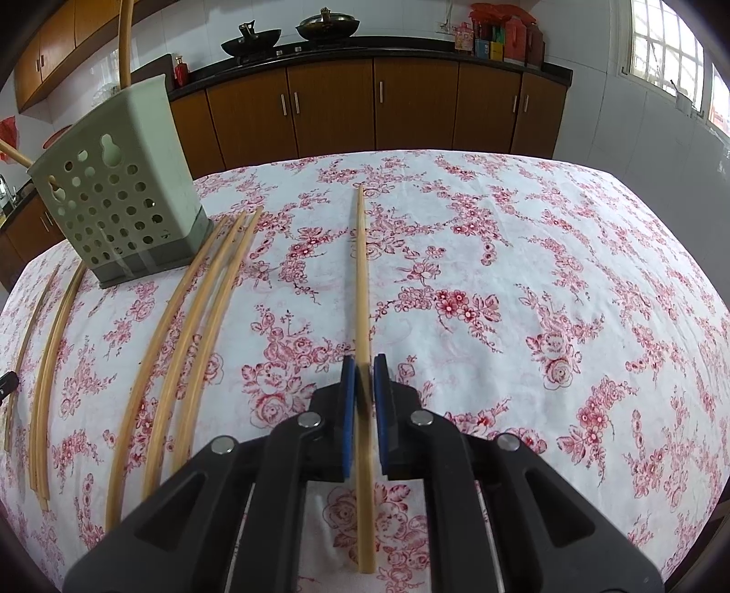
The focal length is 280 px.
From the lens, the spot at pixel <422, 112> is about 108 cm away.
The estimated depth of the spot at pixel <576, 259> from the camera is 17 cm.
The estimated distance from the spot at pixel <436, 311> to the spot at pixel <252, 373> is 10 cm.
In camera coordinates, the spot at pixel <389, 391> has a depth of 9 cm.
